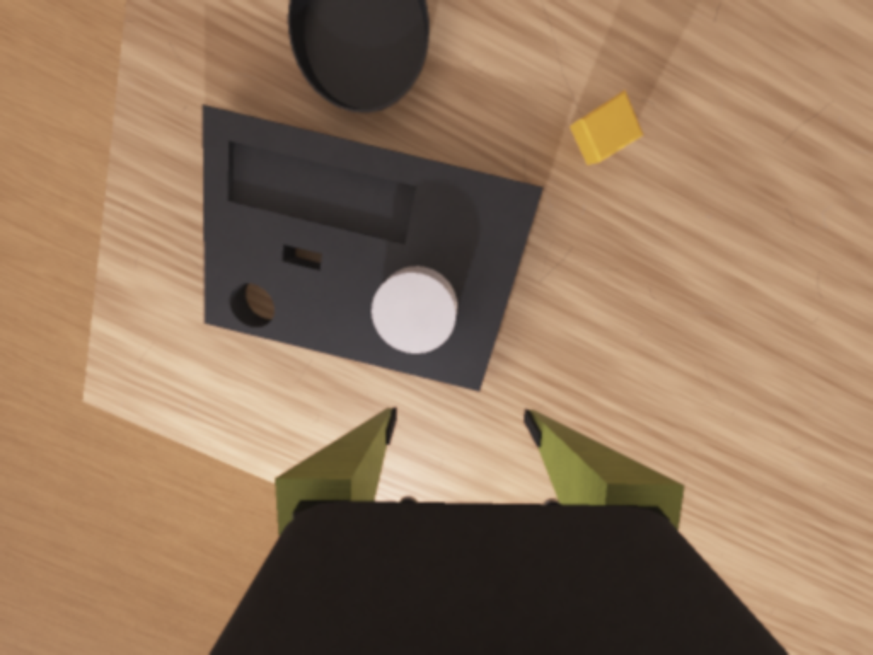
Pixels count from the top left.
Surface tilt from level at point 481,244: 0 degrees
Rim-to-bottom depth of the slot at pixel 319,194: 0.6 cm
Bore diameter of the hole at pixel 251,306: 3.4 cm
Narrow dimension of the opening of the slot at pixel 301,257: 1.2 cm
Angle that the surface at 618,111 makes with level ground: 0 degrees
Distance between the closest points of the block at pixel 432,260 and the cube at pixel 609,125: 3.1 cm
